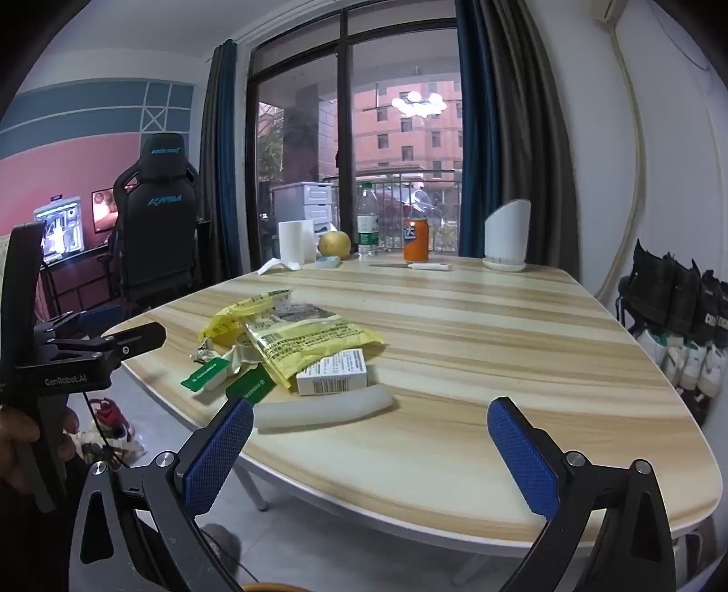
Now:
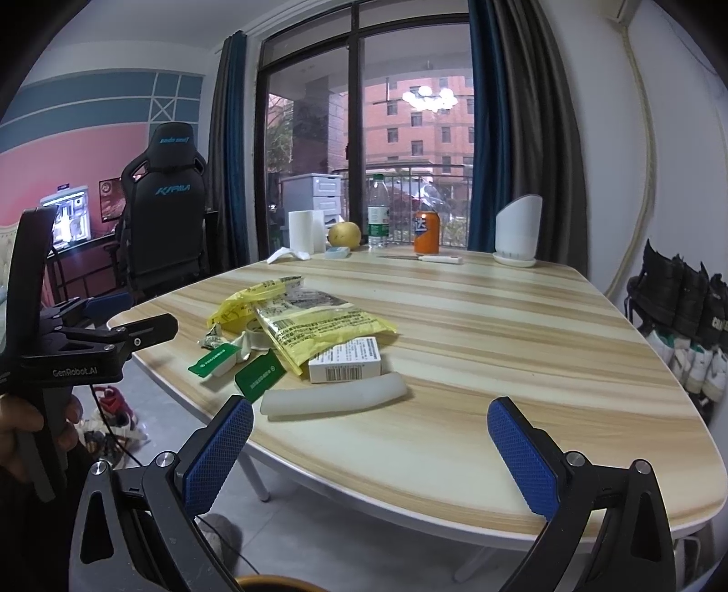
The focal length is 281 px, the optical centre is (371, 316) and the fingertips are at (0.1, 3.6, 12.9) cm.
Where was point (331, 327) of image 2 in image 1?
[319, 340]
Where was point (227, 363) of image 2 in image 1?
[219, 377]
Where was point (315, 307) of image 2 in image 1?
[302, 320]
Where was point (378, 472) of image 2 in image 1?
[365, 483]
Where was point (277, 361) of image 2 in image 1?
[266, 374]
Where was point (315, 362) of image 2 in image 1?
[303, 375]
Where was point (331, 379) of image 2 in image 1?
[319, 391]
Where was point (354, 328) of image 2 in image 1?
[341, 340]
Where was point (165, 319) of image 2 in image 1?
[152, 327]
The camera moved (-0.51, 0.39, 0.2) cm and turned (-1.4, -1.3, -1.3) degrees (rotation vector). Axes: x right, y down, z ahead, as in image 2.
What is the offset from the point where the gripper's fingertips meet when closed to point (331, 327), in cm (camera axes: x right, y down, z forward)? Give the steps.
Same point in image 1: (319, 340)
Lens distortion: small
Corrected for the turn = (319, 340) rotated by (1.4, 1.3, 1.3) degrees = (325, 332)
Disparity in x = 325 − 331 = -6 px, too small to triangulate
Depth ≈ 23.6 cm
Right of the camera = (x − centre x) × depth ÷ focal length = (331 − 371) × 23.6 ÷ 281 = -3.4 cm
Down from the camera = (y − centre y) × depth ÷ focal length = (327 − 316) × 23.6 ÷ 281 = 0.9 cm
Offset = (right, down, depth) − fingertips = (-3.4, 0.9, 23.6) − (0.1, 3.6, 12.9) = (-3.5, -2.7, 10.7) cm
Is that point where the fingertips would close? no
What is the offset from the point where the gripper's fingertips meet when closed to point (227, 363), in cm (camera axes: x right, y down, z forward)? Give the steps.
Same point in image 1: (219, 377)
Lens distortion: too large to triangulate
Depth ≈ 21.2 cm
Right of the camera ≈ -12.1 cm
Down from the camera ≈ 3.9 cm
Offset = (right, down, depth) − fingertips = (-12.1, 3.9, 21.2) − (0.1, 3.6, 12.9) = (-12.2, 0.3, 8.3) cm
Is that point where the fingertips would close? no
